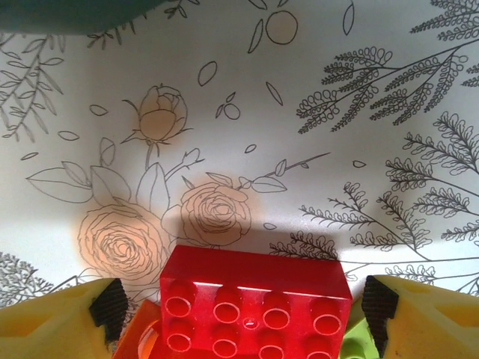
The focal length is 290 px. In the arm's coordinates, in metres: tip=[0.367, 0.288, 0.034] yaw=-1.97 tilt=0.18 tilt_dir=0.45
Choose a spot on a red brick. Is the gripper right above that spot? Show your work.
Red brick: at (254, 311)
Going straight down, the gripper lands at: (246, 287)
Error right in the image ≈ 0.003 m
Error up in the image ≈ -0.010 m
Image right, in the arm's axes = (cos(yaw), sin(yaw)) = (cos(-1.97), sin(-1.97)) = (-0.389, -0.921)
Image up, in the arm's axes = (-sin(yaw), cos(yaw)) = (0.921, -0.389)
Move = error right × image right + error up × image up = 0.003 × (-0.389, -0.921) + (-0.010) × (0.921, -0.389) = (-0.010, 0.001) m
Target = tip + move = (0.367, 0.288) + (-0.010, 0.001) = (0.357, 0.289) m
Length of the move = √((-0.010)² + 0.001²) = 0.010 m
Lined up (within 0.02 m)? 0.010 < 0.02, so yes
